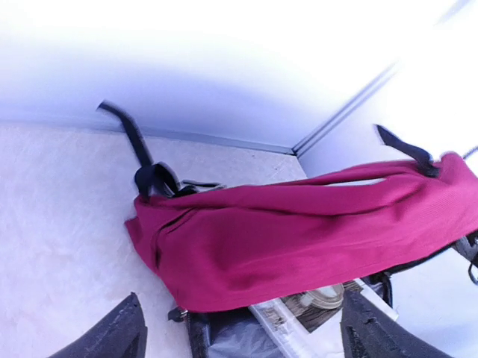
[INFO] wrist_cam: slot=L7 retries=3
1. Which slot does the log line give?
Slot L7
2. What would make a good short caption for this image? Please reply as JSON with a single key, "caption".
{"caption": "Crimson cloth with black straps above a pale surface"}
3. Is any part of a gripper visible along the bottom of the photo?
Yes, dark gripper fingers show at the bottom edge.
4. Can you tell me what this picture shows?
A piece of deep pink-red fabric with black straps or clips at its ends is stretched over some items on a pale surface, with dark gripper fingers at the bottom edge.
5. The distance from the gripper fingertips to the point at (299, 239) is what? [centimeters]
9.8 cm
